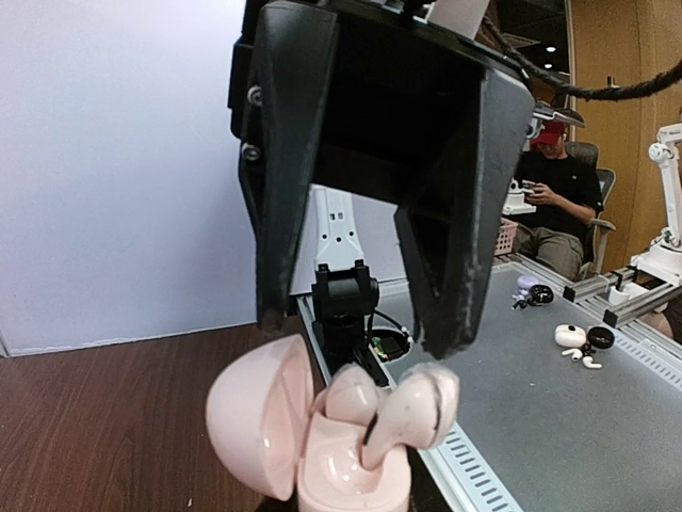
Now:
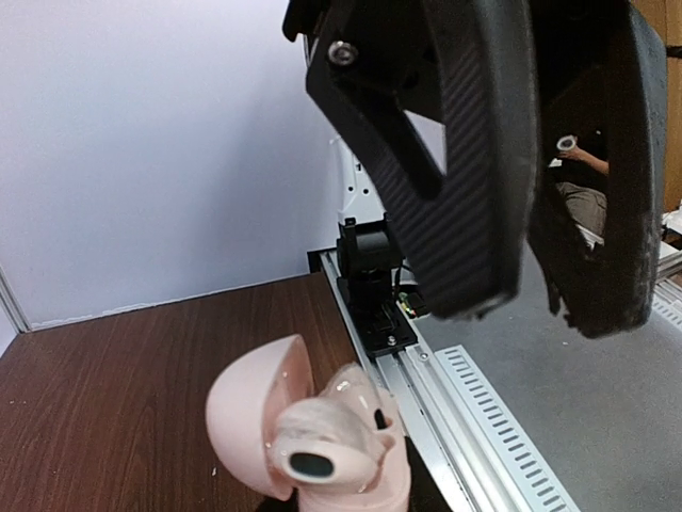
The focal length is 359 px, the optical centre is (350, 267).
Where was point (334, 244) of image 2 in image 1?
[309, 289]
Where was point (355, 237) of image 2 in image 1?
[327, 282]
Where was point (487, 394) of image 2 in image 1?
[455, 433]
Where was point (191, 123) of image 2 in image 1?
[177, 164]
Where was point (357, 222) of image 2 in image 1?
[330, 268]
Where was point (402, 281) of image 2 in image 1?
[374, 326]
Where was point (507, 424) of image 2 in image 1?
[474, 461]
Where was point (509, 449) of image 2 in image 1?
[476, 485]
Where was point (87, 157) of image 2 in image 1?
[76, 189]
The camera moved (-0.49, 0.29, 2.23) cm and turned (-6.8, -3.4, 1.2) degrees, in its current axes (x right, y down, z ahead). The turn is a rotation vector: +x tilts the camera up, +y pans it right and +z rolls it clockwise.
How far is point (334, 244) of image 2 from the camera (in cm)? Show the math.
Same point in image 1: (309, 289)
Lens distortion: small
Without the rotation = (309, 289) rotated by (6.8, 3.4, -1.2) degrees = (331, 247)
Parallax in x = 331 - 334 = -3 px, too small to triangulate
Estimated depth ≈ 69.3 cm
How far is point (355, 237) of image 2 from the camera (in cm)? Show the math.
Same point in image 1: (327, 282)
Lens distortion: small
Without the rotation = (327, 282) rotated by (6.8, 3.4, -1.2) degrees = (348, 240)
Parallax in x = 348 - 355 = -7 px, too small to triangulate
Estimated depth ≈ 43.1 cm
